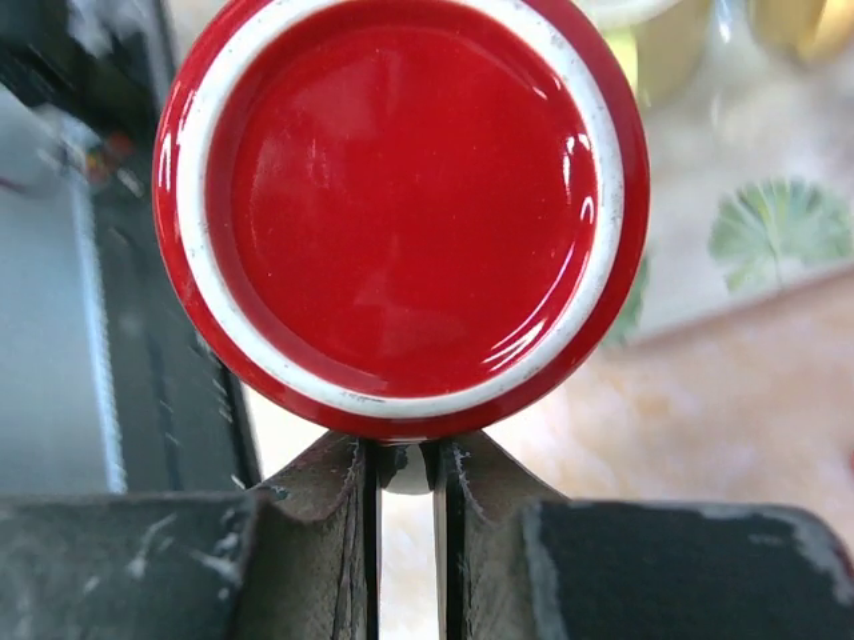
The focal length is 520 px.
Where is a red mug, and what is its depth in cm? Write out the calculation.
Position in the image: (402, 186)
Endpoints: (156, 220), (646, 220)
Apparent size = 646 − 156 = 490 px
True size ≈ 7.7 cm
Distance = focal length × true size ÷ apparent size = 520 × 7.7 ÷ 490 = 8.2 cm
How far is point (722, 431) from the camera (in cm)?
29.1
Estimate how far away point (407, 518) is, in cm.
34.9
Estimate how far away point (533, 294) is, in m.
0.085
